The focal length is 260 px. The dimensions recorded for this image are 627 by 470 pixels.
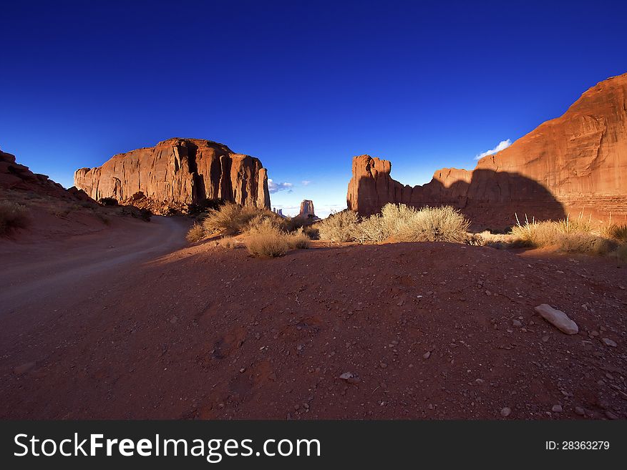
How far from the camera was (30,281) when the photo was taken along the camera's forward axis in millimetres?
6009

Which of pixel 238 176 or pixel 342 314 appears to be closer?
pixel 342 314

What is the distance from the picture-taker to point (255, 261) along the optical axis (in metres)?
5.48

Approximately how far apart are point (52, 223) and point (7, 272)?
26.2 ft

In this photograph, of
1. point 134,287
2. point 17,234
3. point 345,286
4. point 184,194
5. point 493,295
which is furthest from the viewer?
point 184,194

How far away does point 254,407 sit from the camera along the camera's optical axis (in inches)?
82.0

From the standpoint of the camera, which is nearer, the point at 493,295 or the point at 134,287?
the point at 493,295

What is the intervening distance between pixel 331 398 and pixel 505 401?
4.08ft

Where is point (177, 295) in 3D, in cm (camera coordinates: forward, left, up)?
(445, 235, -104)

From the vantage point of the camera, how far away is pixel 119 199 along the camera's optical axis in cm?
7011

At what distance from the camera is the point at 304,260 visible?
5.03 m

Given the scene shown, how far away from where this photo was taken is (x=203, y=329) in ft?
10.9

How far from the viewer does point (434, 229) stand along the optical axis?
21.7 ft

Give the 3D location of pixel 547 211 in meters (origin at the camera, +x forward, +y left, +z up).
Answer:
(37.95, -34.62, 3.48)

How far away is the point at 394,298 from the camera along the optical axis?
3.27 metres

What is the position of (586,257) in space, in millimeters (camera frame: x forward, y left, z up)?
(4474, -4755, -387)

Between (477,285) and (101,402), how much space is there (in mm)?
4146

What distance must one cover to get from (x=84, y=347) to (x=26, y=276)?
216 inches

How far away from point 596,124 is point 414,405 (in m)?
53.9

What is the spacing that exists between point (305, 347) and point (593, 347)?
2.55m

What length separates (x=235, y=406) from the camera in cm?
211

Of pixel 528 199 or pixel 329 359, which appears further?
pixel 528 199

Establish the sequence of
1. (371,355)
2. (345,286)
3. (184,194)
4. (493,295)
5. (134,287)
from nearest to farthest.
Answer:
(371,355)
(493,295)
(345,286)
(134,287)
(184,194)
